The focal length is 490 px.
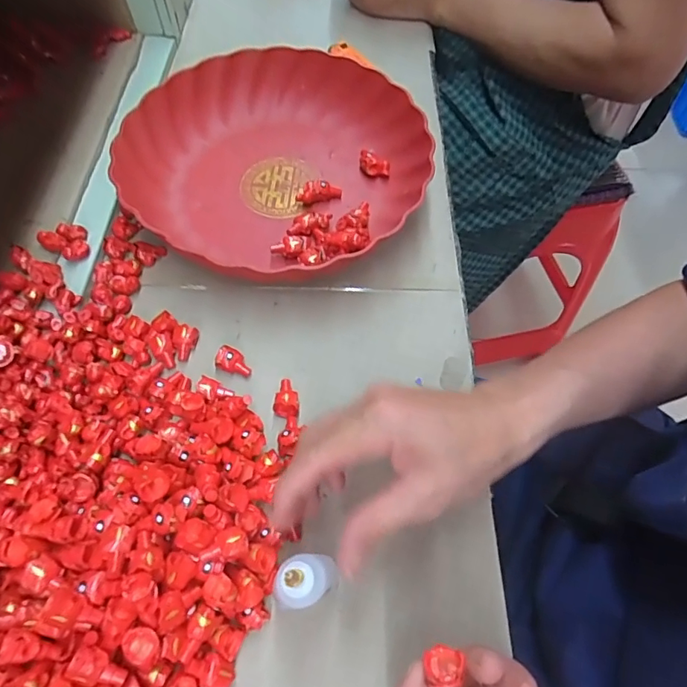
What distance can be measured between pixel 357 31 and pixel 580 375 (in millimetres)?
462

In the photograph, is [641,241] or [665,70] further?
[641,241]

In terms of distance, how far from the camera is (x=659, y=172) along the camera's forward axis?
4.898ft

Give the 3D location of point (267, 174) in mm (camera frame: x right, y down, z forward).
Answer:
(-67, -149, 436)

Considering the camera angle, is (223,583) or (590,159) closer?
(223,583)

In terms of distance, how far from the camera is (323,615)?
0.277 meters

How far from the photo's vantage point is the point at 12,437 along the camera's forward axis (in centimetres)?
29.0

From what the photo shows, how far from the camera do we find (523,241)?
0.754 metres

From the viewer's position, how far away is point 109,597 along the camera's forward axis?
242 millimetres

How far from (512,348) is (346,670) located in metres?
0.820

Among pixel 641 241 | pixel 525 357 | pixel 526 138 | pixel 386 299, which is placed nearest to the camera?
pixel 386 299

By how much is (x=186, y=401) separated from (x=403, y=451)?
15.4cm

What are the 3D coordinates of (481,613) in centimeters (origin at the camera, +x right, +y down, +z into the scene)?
(7.9, 15.5, 28.3)

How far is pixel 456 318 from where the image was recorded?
0.373 metres

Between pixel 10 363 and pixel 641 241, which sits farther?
pixel 641 241

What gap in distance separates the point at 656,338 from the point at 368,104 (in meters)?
0.303

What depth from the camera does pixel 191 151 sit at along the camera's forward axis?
44.3 centimetres

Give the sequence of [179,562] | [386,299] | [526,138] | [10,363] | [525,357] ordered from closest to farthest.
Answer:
[179,562], [10,363], [386,299], [526,138], [525,357]

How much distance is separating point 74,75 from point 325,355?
387 millimetres

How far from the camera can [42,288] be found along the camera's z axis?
0.353 metres

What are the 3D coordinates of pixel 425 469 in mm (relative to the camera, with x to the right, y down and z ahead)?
(39, 60, 238)

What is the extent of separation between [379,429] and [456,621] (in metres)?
0.133

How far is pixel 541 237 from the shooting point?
759 millimetres
